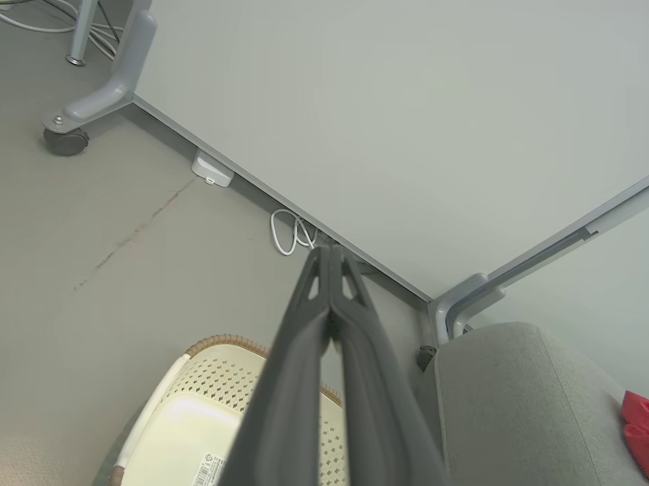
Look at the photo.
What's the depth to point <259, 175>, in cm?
Approximately 76.9 cm

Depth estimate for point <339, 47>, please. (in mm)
Approximately 577 mm

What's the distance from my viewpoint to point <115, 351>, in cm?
Approximately 47.2 cm

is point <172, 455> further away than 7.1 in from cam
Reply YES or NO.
YES

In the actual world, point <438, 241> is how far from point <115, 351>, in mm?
Approximately 687 mm

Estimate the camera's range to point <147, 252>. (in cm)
Approximately 59.0 cm

